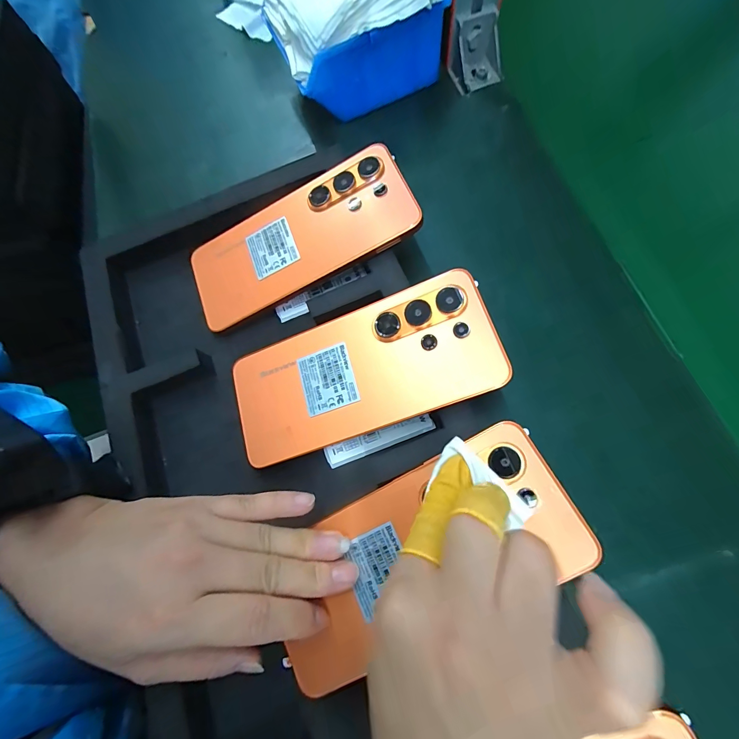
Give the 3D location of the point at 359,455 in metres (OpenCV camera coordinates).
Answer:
(-0.007, 0.055, 0.236)

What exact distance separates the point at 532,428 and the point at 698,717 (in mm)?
154

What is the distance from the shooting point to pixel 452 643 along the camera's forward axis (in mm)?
118

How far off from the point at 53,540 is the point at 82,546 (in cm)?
1.7

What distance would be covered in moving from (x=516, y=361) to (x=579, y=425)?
0.188 feet

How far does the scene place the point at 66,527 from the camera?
0.609 feet

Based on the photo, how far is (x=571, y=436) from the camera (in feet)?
0.778

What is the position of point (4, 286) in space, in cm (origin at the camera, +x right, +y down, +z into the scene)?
(-36.1, -8.2, 36.2)

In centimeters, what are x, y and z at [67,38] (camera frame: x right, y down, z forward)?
(-57.6, -63.3, 69.9)

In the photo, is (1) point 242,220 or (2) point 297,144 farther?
(2) point 297,144

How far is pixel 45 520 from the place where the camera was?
186mm

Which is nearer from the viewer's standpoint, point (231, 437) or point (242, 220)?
point (231, 437)

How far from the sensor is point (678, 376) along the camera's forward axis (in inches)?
9.46

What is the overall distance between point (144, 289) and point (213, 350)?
0.263 feet

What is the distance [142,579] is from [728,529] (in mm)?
308

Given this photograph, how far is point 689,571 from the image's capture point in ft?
0.662

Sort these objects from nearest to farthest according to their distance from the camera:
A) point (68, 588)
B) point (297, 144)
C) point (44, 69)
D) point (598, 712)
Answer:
1. point (598, 712)
2. point (68, 588)
3. point (297, 144)
4. point (44, 69)

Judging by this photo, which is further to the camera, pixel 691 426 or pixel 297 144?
pixel 297 144

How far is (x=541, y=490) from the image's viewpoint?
18.2 cm

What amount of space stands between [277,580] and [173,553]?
0.167 feet

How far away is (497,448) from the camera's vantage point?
0.192 m

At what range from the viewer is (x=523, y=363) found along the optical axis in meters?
0.257

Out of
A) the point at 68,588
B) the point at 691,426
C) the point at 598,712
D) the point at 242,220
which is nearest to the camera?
the point at 598,712
